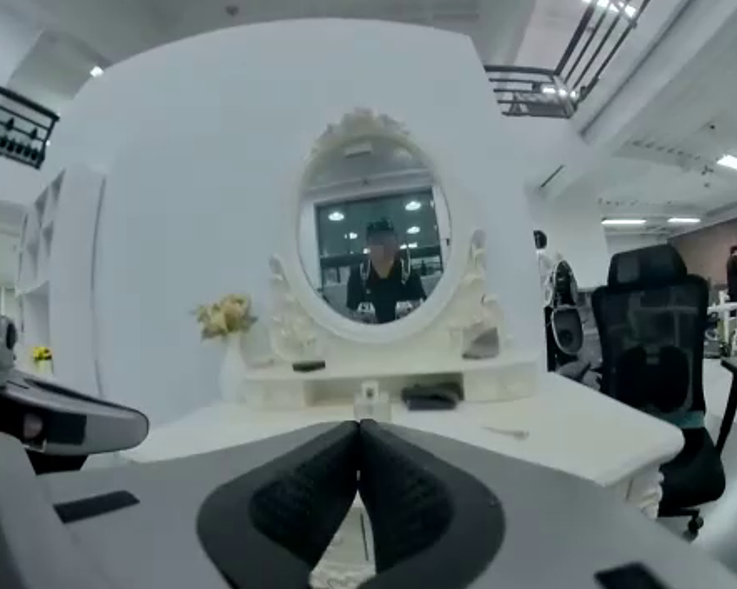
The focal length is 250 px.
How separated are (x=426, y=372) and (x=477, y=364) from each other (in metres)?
0.124

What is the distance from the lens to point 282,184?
2.509 ft

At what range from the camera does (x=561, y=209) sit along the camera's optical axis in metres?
3.288

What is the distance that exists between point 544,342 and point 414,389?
41.2 cm

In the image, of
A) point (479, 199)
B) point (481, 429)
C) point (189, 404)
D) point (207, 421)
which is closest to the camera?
point (481, 429)

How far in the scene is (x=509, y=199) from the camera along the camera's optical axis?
677mm

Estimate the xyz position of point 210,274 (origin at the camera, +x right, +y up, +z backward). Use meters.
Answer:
(-0.547, 0.070, -0.785)

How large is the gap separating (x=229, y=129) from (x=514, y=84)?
11.119 ft

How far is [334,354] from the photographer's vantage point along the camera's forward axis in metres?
0.691

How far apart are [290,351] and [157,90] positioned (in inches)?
66.81

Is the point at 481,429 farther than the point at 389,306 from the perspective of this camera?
No

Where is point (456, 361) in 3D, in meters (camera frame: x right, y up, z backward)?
(0.217, -0.165, -0.599)

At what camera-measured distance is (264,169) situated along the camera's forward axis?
2.556 ft

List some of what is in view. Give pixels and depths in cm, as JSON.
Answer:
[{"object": "table", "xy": [569, 427], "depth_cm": 34.9}]

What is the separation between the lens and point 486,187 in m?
0.685

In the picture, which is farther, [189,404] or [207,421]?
[189,404]

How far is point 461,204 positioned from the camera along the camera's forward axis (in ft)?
2.262

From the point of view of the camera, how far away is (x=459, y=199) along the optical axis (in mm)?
691
